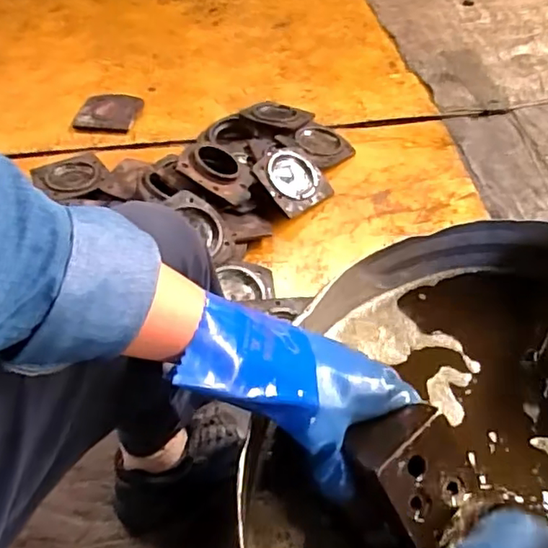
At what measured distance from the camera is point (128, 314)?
383 mm

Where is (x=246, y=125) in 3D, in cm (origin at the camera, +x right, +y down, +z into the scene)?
(-6.9, -37.1, 135.3)

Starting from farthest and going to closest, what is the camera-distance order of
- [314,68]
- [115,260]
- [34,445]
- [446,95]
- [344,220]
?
[314,68] > [446,95] > [344,220] > [34,445] > [115,260]

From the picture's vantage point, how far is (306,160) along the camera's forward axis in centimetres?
124.6

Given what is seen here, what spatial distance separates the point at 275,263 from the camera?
110.8 cm

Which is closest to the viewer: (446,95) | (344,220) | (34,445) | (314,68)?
(34,445)

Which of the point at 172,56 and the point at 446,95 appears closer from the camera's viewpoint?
the point at 446,95

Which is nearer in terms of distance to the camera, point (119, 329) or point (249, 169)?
point (119, 329)

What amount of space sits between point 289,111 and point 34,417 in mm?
1085

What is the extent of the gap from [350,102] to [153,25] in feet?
2.941

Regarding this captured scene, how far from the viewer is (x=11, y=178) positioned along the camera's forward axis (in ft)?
1.111

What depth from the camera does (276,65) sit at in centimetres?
163.1

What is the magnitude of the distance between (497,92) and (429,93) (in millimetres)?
175

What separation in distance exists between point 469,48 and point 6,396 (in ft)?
5.174

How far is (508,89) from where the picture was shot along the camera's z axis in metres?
1.429

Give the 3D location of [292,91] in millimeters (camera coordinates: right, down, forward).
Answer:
(51, -510, 1496)

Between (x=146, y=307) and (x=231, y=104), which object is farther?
(x=231, y=104)

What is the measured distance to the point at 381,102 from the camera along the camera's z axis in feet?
4.703

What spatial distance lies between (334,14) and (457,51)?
49.5cm

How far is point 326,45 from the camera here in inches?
66.97

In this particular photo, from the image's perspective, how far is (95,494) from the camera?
0.860 meters

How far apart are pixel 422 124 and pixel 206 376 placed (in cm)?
112.4

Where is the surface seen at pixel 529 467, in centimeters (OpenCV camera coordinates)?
(23.7, 17.5, 54.5)
